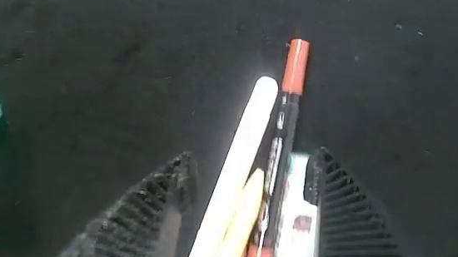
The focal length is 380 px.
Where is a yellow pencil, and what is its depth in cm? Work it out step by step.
Location: (235, 240)
Opposite edges: (222, 242), (244, 251)
Apparent size = √((244 − 222)² + (251 − 242)²) = 24 px
True size ≈ 1.1 cm
Distance from the camera = focal length × true size ÷ apparent size = 380 × 1.1 ÷ 24 = 17.4 cm
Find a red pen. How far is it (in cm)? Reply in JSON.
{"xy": [292, 73], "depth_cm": 18.5}
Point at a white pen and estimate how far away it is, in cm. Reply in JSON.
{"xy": [240, 145], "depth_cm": 18.2}
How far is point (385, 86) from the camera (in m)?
0.19
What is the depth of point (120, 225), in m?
0.10
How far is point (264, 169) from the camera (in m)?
0.19
